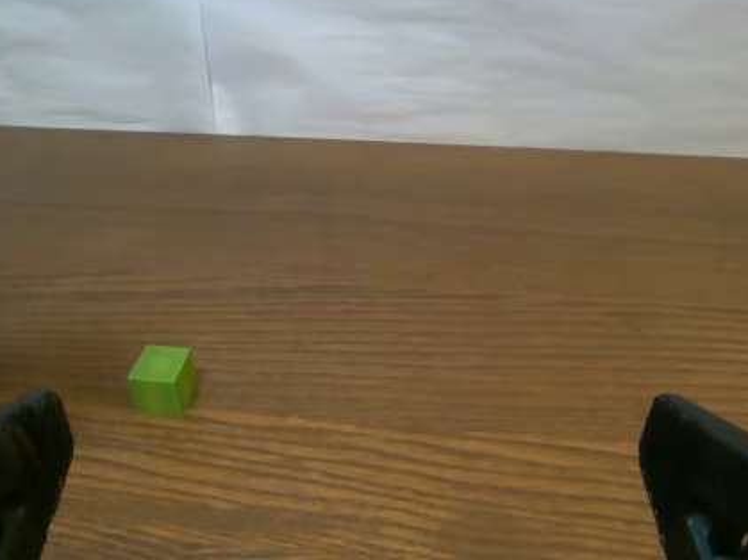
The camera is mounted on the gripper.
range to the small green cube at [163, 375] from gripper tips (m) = 0.237
